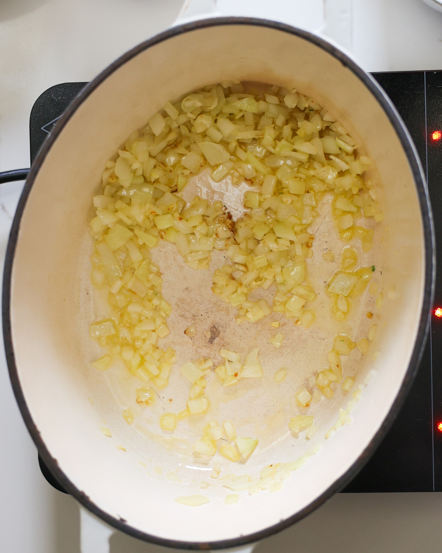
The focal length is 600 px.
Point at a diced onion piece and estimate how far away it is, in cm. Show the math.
Position in the image: (192, 500)
Edge pixels: (175, 500), (208, 500)
Span in pixels = 208 - 175 = 33 px
Actual span ~ 1.8 cm
Depth = focal length * actual span / span in pixels = 600 * 1.8 / 33 = 32.7 cm
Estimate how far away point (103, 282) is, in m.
0.356
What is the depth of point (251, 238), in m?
0.355
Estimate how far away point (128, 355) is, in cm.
35.3
